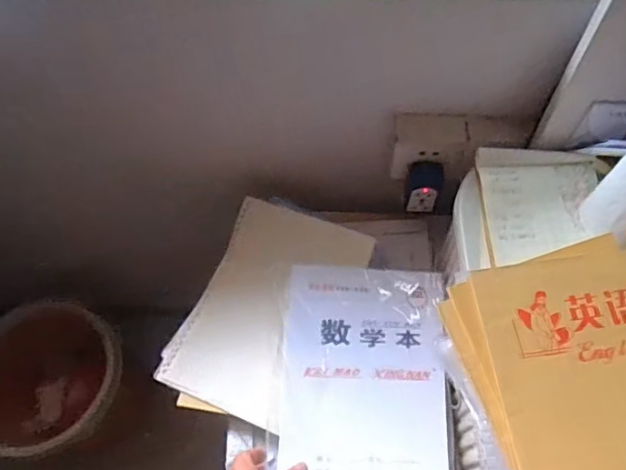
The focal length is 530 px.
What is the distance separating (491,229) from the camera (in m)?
0.540

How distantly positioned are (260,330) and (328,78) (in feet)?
1.089

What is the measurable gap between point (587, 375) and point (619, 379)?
29 mm

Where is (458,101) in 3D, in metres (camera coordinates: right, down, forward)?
(0.178, -0.162, 0.638)

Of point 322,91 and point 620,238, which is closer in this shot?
point 620,238

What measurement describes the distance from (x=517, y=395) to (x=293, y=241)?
0.346 metres

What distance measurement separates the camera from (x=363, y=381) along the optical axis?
23.63 inches

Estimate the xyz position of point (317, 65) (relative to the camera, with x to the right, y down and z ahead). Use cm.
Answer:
(0.8, -21.7, 69.4)

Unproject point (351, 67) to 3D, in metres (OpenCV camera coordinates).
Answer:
(0.051, -0.213, 0.686)

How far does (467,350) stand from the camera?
449 mm

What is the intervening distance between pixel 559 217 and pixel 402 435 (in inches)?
11.52

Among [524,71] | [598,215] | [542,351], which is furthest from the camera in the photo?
[524,71]

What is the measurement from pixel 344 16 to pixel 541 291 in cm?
41.3

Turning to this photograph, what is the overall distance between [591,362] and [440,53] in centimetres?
39.4

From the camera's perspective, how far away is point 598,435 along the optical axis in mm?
415

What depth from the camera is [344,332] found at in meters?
0.621

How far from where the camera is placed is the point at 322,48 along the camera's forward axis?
0.685 meters

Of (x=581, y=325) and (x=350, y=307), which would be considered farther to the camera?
(x=350, y=307)

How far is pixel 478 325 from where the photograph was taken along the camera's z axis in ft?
1.494

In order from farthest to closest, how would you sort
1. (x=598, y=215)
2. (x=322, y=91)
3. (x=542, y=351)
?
1. (x=322, y=91)
2. (x=598, y=215)
3. (x=542, y=351)

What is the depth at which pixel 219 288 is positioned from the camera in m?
0.693

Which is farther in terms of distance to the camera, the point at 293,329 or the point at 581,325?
the point at 293,329

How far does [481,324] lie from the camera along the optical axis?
45.6 cm
